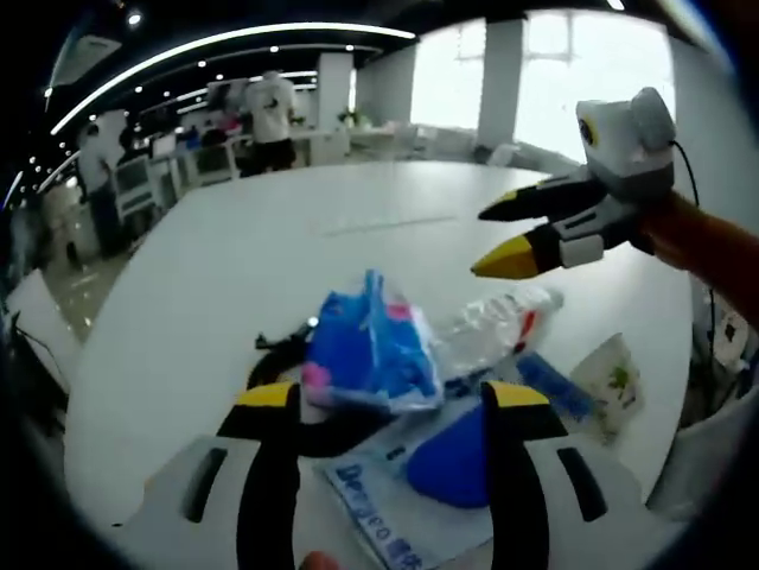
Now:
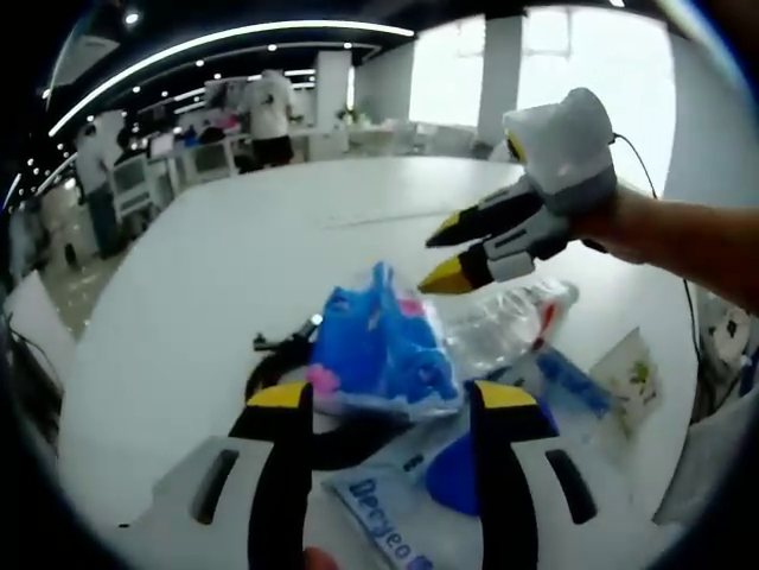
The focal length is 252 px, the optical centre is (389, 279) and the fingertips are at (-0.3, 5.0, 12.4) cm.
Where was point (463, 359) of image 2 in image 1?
[445, 360]
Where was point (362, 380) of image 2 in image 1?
[350, 377]
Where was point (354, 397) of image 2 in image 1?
[343, 391]
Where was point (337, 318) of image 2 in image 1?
[331, 321]
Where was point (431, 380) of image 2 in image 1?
[413, 378]
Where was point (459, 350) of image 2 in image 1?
[442, 352]
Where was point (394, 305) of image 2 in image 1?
[382, 310]
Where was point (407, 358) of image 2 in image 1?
[392, 358]
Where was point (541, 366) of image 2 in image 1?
[520, 368]
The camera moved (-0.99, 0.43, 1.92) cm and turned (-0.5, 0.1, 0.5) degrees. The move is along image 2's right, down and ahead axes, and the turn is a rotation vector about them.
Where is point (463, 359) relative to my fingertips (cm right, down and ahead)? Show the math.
Same point in image 1: (445, 360)
Lens distortion: small
With the camera's turn undone = (445, 360) rotated by (0.5, -0.1, -0.5) degrees = (445, 357)
Shift in x = 445 - 463 = -18 px
Pixels from centre = 445 - 389 = 56 px
Depth = (focal length × move right - pixels from centre × move ahead) / shift = (252 × (-0.99) - 56 × 1.92) / (-18) = (-249.48 - 107.52) / (-18) = -357 / (-18) = 19.8 cm
Right of the camera ≈ 6.2 cm
Down from the camera ≈ 6.7 cm
Offset = (right, down, depth) - fingertips = (6.2, 6.7, 19.8) - (-0.3, 5.0, 12.4) = (6.5, 1.7, 7.4) cm
Would the fingertips close on that exact spot? no
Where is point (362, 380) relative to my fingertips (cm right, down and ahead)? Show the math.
Same point in image 1: (350, 377)
Lens distortion: too large to triangulate
Depth ≈ 14.7 cm
Right of the camera ≈ -1.7 cm
Down from the camera ≈ 6.3 cm
Offset = (right, down, depth) - fingertips = (-1.7, 6.3, 14.7) - (-0.3, 5.0, 12.4) = (-1.4, 1.3, 2.3) cm
Would the fingertips close on that exact spot? no
